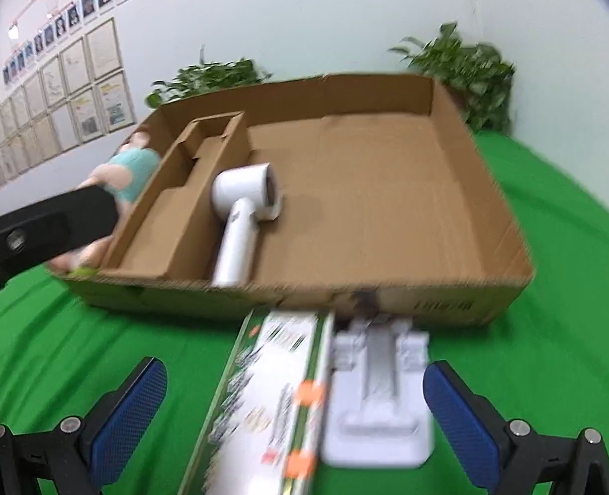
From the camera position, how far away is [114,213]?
0.086m

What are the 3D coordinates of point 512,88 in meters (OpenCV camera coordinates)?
(0.695, -0.540, 0.740)

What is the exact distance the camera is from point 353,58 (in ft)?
3.539

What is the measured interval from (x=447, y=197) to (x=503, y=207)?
101 millimetres

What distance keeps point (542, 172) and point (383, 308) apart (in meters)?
0.614

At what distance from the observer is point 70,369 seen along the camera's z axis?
21.9cm

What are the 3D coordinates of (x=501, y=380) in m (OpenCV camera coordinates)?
(0.146, 0.094, 0.174)

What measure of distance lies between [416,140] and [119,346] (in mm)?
430

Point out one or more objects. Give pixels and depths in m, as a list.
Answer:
- long green-and-white carton [261,428]: 0.139 m
- shallow cardboard box [480,164]: 0.250 m
- white stand [378,403]: 0.158 m
- white hair dryer [244,219]: 0.278 m

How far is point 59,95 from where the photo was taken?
1.298 metres

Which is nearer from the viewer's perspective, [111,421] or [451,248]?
[111,421]

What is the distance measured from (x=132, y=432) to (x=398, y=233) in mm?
267

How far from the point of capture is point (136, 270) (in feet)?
0.810

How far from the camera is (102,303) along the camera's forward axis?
0.266 metres

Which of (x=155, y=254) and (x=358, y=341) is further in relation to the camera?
(x=155, y=254)

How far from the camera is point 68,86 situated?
4.145 ft

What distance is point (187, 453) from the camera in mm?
160
